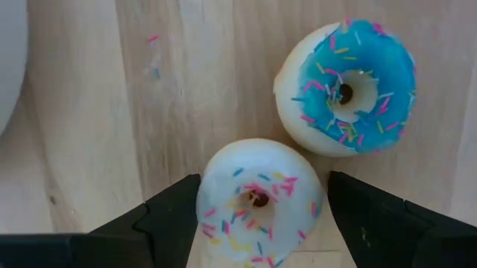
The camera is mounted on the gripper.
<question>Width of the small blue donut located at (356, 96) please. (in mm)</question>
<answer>Looks like 40 mm.</answer>
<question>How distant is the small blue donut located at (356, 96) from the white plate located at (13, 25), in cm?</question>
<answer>Just about 12.4 cm.</answer>
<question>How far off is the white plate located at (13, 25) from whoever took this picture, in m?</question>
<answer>0.084 m.</answer>
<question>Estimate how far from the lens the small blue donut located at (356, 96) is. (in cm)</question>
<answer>Close to 8.8 cm.</answer>
